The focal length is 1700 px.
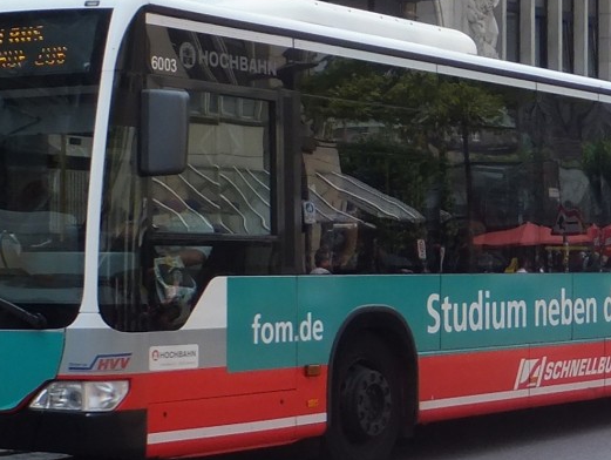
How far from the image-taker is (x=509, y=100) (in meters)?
12.8

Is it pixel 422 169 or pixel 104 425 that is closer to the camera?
pixel 104 425

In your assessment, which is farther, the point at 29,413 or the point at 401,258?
the point at 401,258

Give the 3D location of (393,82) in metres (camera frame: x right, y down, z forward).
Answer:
(0.59, -0.99, 11.50)

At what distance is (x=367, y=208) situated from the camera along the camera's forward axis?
11139 mm

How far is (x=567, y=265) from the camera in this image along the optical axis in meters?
13.6

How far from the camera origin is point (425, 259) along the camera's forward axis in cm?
1169

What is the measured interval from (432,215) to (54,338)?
3.56 meters

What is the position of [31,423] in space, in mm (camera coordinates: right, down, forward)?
(-1497, 1053, 9237)

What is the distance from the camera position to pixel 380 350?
11.4 meters

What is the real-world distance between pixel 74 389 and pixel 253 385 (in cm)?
135

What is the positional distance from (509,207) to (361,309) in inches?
86.9

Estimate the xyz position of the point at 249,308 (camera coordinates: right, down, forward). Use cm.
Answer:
(-33, 46, 1004)

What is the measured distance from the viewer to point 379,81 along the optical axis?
1136 centimetres

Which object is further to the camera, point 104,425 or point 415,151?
point 415,151

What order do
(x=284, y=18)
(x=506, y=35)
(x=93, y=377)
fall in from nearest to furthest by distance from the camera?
1. (x=93, y=377)
2. (x=284, y=18)
3. (x=506, y=35)

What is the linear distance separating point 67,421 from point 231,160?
6.15ft

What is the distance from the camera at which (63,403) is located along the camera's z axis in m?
9.15

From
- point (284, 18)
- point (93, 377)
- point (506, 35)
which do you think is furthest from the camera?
point (506, 35)

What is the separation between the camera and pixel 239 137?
10069 millimetres

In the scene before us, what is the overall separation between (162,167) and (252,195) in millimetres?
1231

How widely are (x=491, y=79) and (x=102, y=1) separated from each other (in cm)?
411

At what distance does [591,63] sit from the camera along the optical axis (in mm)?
42773
